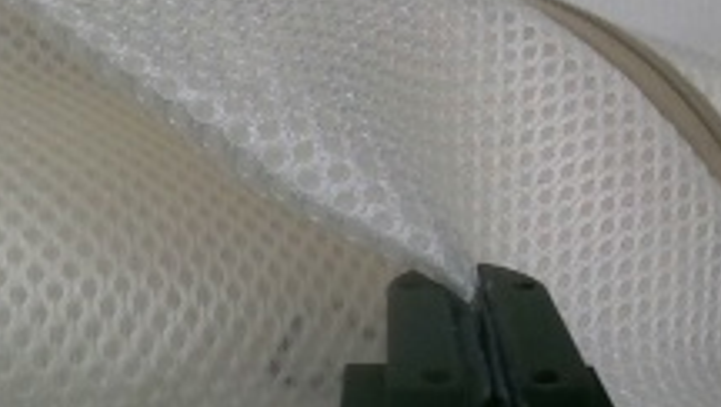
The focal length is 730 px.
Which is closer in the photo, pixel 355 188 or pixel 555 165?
pixel 355 188

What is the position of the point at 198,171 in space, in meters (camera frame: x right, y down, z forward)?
(-0.030, -0.006, 0.139)

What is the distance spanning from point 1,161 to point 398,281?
0.07 meters

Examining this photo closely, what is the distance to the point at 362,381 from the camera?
8.8 cm

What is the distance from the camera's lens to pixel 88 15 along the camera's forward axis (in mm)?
109

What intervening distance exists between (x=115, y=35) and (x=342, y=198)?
0.04 m

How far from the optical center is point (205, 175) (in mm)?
139

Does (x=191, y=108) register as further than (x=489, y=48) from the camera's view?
No

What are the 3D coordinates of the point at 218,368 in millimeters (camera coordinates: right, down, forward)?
(-24, 29, 123)

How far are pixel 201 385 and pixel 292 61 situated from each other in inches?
2.23

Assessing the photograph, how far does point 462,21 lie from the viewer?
0.15 metres

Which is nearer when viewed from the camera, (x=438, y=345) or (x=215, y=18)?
(x=438, y=345)

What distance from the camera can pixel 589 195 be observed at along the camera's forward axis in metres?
0.15

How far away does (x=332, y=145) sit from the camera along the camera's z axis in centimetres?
10.8

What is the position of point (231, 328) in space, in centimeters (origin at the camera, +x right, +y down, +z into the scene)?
(-2.2, 2.2, 12.5)

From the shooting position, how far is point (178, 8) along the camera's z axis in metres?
0.12

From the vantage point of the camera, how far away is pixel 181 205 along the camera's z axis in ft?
0.43

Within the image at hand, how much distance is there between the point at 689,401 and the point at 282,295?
0.08 metres

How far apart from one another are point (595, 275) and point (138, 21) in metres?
0.10

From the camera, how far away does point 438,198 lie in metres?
0.14
